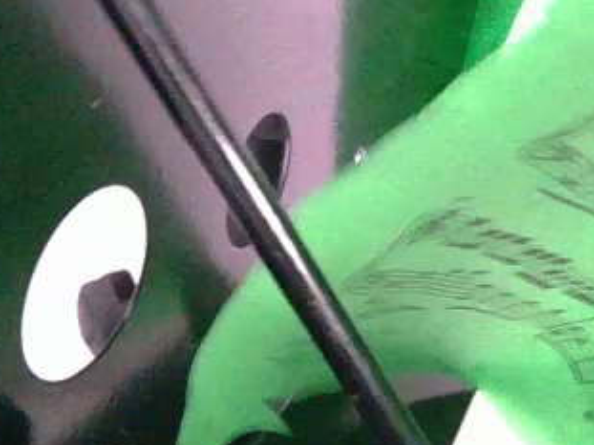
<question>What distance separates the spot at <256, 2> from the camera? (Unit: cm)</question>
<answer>11.6cm</answer>
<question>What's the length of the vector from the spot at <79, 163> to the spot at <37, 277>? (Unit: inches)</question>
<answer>0.5in</answer>
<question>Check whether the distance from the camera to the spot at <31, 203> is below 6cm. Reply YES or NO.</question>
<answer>NO</answer>
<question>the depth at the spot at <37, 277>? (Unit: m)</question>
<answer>0.094m</answer>
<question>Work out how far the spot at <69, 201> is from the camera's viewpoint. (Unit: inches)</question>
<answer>3.8in</answer>
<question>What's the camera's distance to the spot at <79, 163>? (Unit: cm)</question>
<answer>9.5cm</answer>
